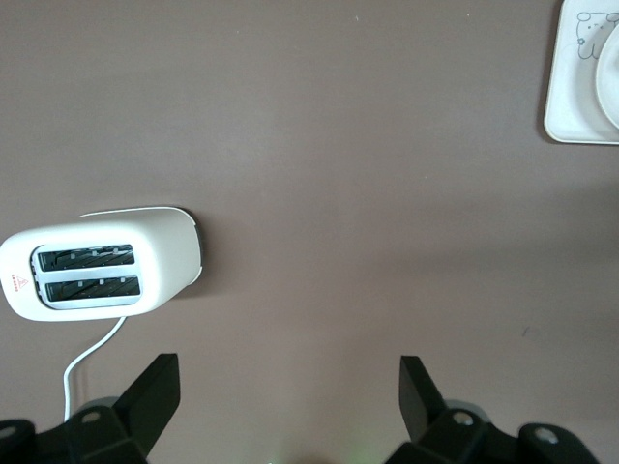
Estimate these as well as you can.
the tray camera depth (millimeters): 552
measured depth of the surface at (601, 43) (millimeters): 542
measured depth of the toaster at pixel (102, 260) (millimeters): 519
the surface at (578, 22) → the surface at (61, 345) length (millimeters): 991
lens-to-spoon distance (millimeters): Not visible.
